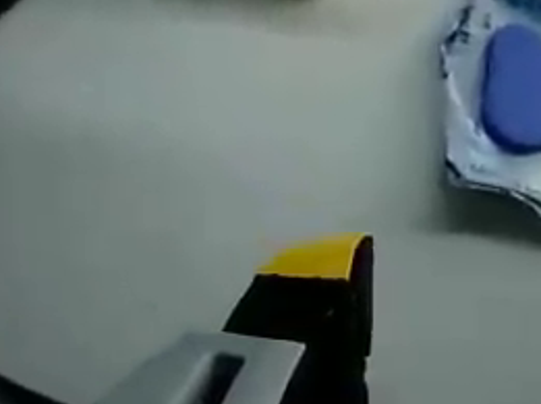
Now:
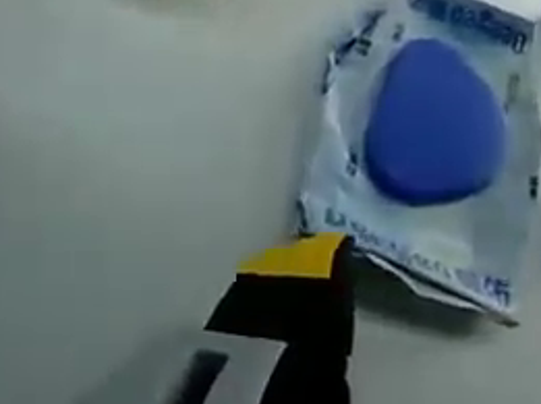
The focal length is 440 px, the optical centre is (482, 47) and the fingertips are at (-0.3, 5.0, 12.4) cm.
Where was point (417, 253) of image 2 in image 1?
[536, 188]
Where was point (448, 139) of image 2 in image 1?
out of view
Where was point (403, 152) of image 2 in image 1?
[510, 116]
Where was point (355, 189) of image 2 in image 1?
[482, 148]
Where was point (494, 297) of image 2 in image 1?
out of view
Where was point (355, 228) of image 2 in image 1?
[491, 175]
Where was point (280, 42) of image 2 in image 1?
[396, 42]
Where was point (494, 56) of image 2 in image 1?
out of view
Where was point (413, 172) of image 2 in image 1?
[520, 131]
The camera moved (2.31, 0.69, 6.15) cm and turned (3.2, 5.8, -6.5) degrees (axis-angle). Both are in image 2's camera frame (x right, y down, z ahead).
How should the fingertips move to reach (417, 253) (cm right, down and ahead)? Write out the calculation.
Match in image 1: (536, 188)
Lens distortion: too large to triangulate
Depth ≈ 16.8 cm
Right of the camera ≈ -2.7 cm
Down from the camera ≈ 8.6 cm
From the fingertips = (right, down, depth) - fingertips = (-2.7, 8.6, 16.8) - (-0.3, 5.0, 12.4) = (-2.4, 3.6, 4.4) cm
Would the fingertips close on that exact spot? no
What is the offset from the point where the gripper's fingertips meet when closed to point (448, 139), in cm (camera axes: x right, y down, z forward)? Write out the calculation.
Match in image 1: out of view, so can't triangulate
Depth ≈ 22.1 cm
Right of the camera = (x - centre x) × depth / focal length = (448 - 482) × 22.1 / 440 = -1.7 cm
Down from the camera = (y - centre y) × depth / focal length = (139 - 47) × 22.1 / 440 = 4.6 cm
From the fingertips = (right, down, depth) - fingertips = (-1.7, 4.6, 22.1) - (-0.3, 5.0, 12.4) = (-1.4, -0.4, 9.7) cm
Would the fingertips close on that exact spot? no
